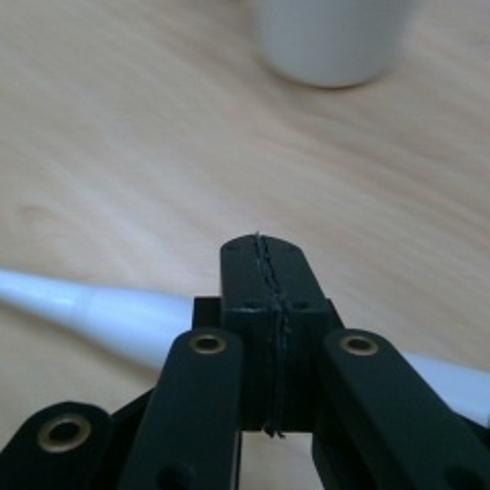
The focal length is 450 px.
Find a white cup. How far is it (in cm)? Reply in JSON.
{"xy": [329, 39], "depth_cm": 18.5}
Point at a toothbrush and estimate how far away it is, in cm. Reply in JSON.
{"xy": [131, 321], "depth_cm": 13.8}
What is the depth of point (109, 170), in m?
0.191
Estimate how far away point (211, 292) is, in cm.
15.9
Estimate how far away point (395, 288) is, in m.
0.157
